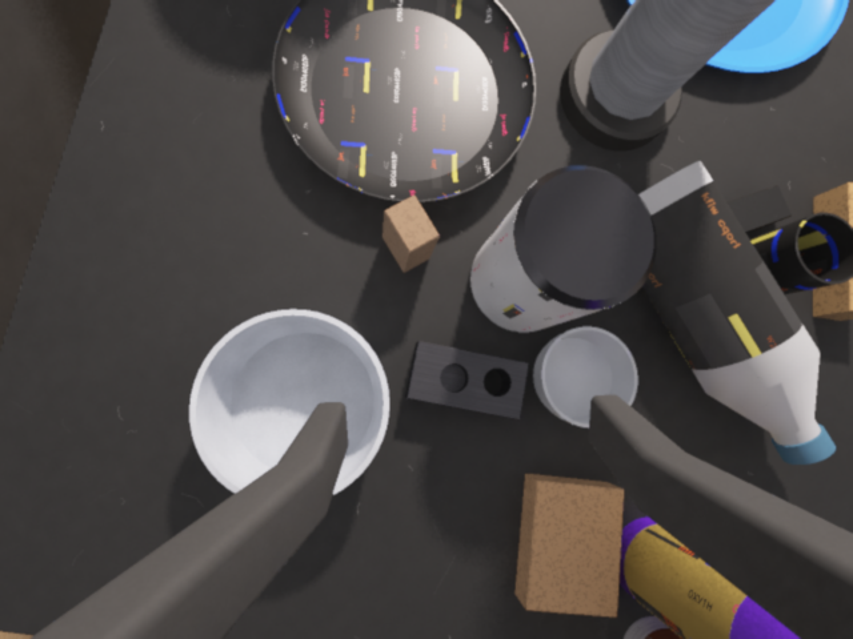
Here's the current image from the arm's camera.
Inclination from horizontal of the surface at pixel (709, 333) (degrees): 59 deg
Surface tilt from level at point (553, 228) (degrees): 0 deg
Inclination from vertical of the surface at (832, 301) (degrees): 0 deg
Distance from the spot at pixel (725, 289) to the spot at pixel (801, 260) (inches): 2.3 in
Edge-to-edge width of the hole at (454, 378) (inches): 0.7 in
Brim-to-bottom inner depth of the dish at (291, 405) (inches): 1.8 in
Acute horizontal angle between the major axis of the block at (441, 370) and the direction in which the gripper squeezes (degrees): 12 deg
